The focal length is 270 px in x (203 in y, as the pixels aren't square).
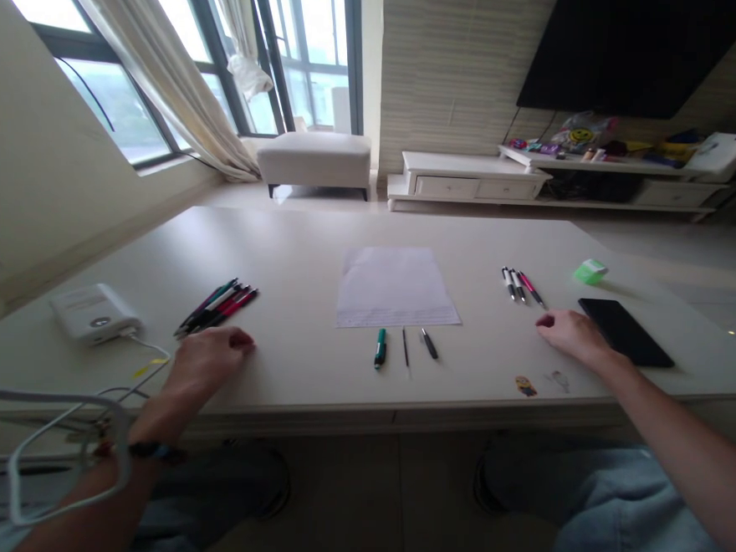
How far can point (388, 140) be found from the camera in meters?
1.783

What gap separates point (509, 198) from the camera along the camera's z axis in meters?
1.602

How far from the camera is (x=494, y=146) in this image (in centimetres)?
179.2

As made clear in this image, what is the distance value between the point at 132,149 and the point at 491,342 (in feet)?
6.547

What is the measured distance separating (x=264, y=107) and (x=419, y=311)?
8.904ft

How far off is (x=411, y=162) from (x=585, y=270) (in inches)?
56.04

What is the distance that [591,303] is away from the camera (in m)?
0.464

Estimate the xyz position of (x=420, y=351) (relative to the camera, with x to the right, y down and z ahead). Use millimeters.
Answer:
(81, 151, 399)

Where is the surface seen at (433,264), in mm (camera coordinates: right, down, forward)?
(152, -37, 595)

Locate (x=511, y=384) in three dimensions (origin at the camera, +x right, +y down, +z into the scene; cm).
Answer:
(19.9, 19.9, 35.0)

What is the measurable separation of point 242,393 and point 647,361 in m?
0.592

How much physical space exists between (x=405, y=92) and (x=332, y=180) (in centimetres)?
84.2

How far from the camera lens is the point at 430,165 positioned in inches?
61.55

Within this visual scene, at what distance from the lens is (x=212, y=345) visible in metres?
0.334

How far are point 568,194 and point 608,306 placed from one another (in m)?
1.726

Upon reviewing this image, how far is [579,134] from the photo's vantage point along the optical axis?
1490mm

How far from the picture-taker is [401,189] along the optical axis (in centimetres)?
168.5

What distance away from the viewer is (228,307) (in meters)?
0.482
